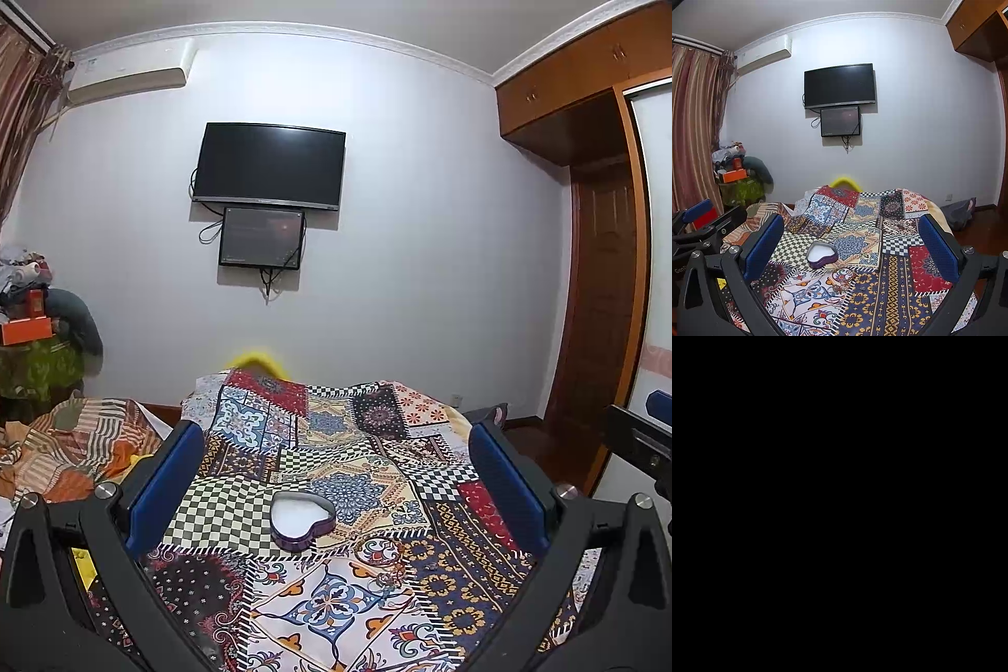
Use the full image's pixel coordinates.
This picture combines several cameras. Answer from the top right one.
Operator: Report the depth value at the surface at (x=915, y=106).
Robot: Approximately 4.7 ft.
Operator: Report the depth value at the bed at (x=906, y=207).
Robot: Approximately 2.7 ft.
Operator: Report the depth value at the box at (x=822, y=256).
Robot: Approximately 1.5 ft.
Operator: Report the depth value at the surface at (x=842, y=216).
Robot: Approximately 2.7 ft.
